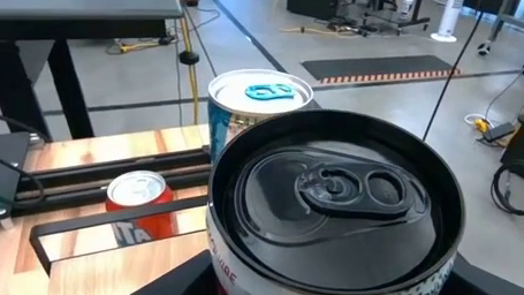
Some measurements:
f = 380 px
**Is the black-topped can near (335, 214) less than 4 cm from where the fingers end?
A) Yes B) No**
A

